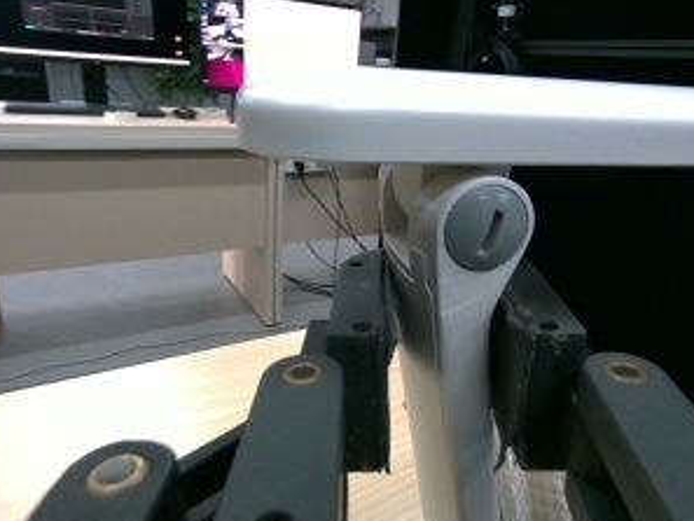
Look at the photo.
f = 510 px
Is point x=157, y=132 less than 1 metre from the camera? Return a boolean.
false
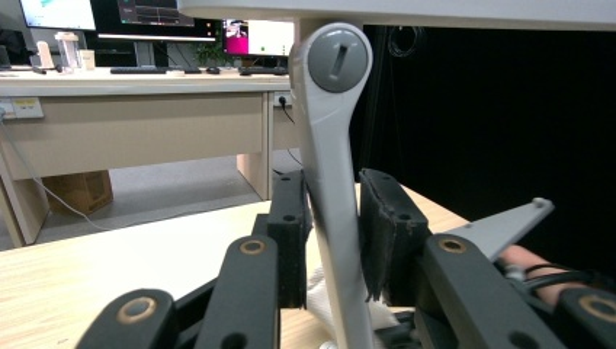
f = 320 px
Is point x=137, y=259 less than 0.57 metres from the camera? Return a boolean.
true
